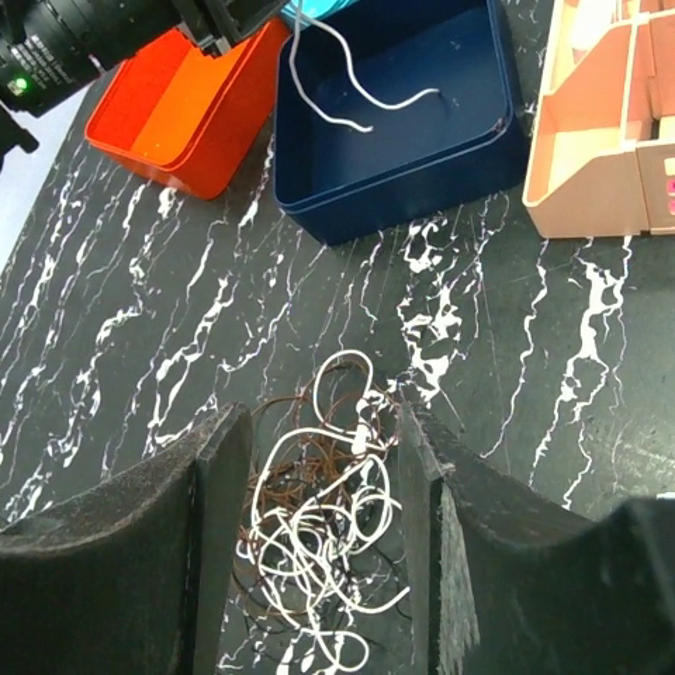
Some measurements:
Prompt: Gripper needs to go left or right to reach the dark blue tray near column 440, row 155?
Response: Right, as far as I can tell.

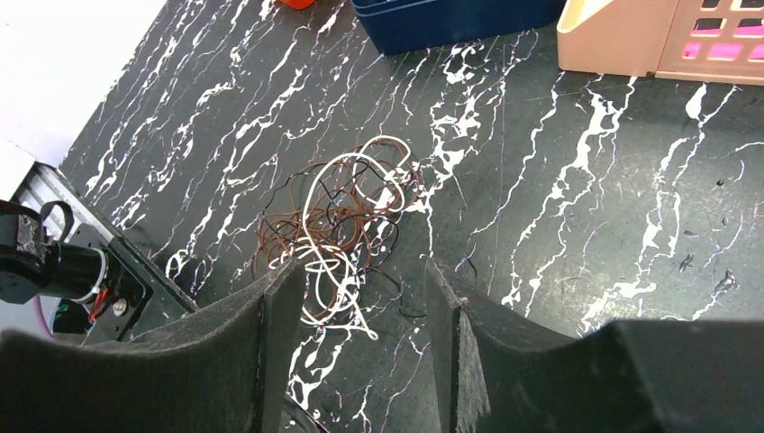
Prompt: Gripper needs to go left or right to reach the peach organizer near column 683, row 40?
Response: Right, as far as I can tell.

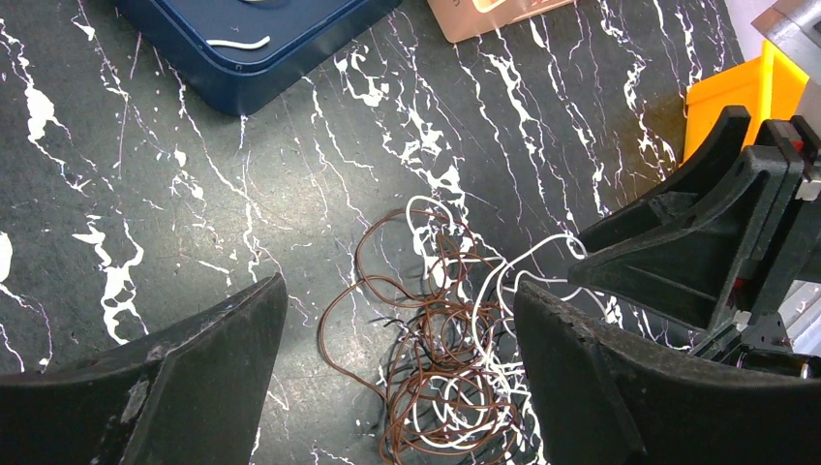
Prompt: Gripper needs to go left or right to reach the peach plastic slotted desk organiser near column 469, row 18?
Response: Right, as far as I can tell.

